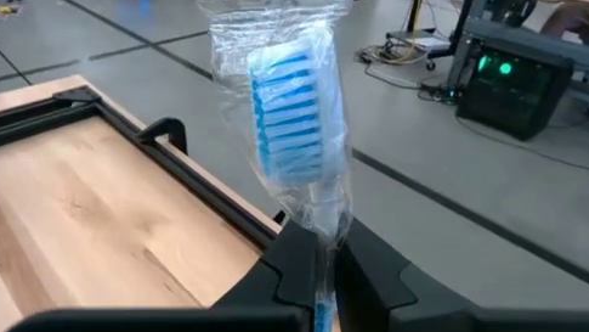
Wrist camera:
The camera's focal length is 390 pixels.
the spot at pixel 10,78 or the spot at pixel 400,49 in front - the spot at pixel 10,78
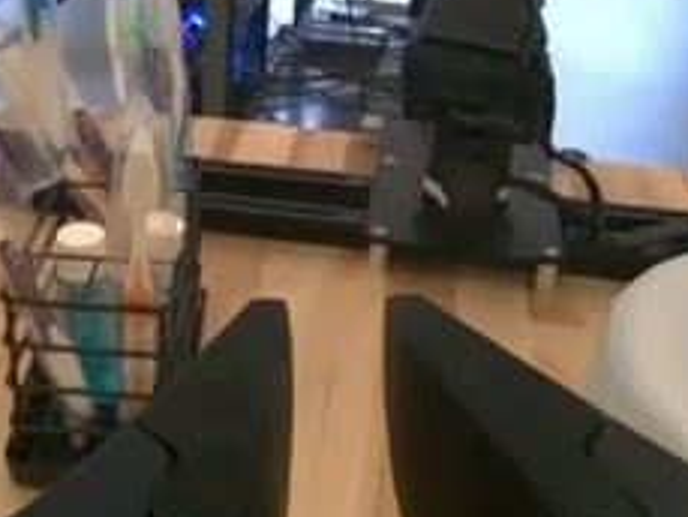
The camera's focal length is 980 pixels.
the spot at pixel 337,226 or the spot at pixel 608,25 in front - the spot at pixel 337,226
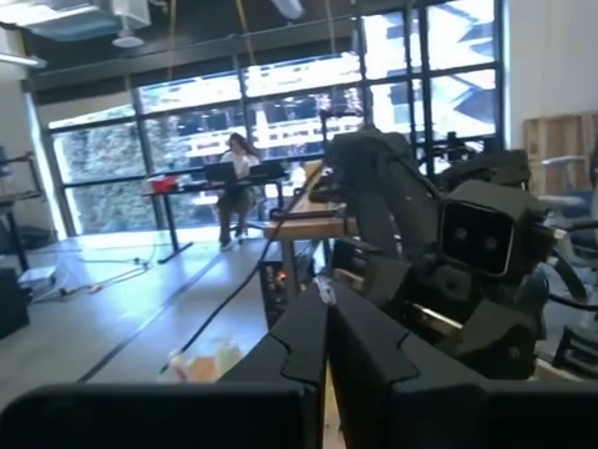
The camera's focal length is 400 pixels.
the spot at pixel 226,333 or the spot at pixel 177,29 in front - the spot at pixel 226,333
